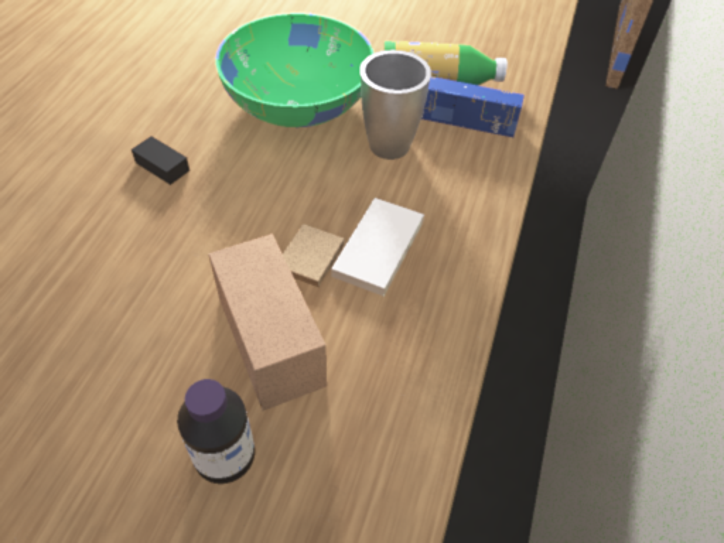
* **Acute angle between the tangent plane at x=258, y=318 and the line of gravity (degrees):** 90
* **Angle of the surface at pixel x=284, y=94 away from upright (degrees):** 90
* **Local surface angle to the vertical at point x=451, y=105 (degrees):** 0
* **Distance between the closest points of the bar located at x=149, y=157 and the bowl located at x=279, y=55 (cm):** 9
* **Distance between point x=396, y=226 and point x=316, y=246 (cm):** 9
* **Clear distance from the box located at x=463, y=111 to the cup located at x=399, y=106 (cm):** 3
